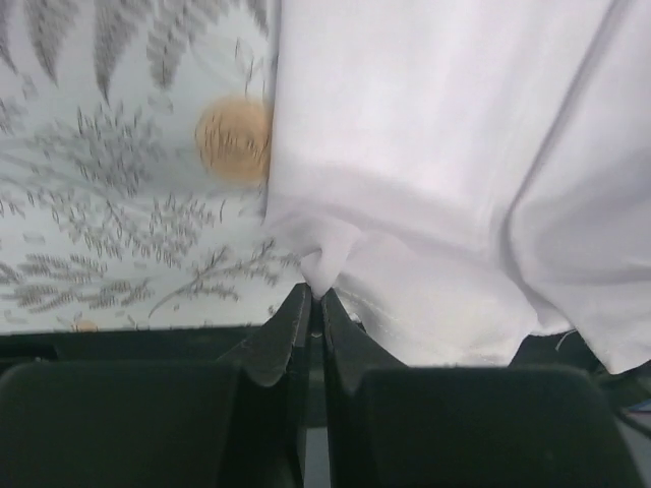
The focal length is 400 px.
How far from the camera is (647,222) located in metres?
0.203

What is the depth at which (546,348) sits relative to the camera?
28.7cm

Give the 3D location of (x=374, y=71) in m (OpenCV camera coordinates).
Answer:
(0.023, -0.071, 0.161)

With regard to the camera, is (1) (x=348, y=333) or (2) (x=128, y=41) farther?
(2) (x=128, y=41)

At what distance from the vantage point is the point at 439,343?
167 millimetres

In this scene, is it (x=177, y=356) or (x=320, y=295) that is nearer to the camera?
(x=320, y=295)

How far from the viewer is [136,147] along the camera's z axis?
167 millimetres

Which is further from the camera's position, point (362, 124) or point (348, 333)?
point (362, 124)

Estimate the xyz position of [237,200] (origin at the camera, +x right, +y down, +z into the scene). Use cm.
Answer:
(-3.8, -2.2, 19.0)

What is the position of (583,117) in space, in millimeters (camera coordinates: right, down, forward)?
(127, -62, 188)

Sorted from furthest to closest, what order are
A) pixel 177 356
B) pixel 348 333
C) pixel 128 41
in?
pixel 177 356 → pixel 128 41 → pixel 348 333

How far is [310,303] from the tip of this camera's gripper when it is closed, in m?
0.013

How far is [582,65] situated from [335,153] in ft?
0.387

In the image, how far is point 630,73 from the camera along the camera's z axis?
0.182 metres

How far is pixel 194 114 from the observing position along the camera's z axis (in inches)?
6.41

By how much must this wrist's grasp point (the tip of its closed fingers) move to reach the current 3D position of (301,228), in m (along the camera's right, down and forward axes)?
(-0.006, -0.027, 0.042)

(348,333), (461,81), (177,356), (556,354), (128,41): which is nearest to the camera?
(348,333)

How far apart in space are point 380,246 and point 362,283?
32 mm

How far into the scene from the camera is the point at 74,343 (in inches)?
8.86

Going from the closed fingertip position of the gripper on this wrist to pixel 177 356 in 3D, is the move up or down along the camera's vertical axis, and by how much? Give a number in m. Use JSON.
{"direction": "down", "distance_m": 0.049}

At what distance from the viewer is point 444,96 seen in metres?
0.172

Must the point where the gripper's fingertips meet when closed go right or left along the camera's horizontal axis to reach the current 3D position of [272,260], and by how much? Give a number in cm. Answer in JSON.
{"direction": "left", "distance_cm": 2.3}

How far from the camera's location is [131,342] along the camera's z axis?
0.232 metres

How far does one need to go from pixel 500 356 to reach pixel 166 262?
0.542 feet

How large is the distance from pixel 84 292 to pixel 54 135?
0.277 ft

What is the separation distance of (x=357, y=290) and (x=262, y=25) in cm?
11.0
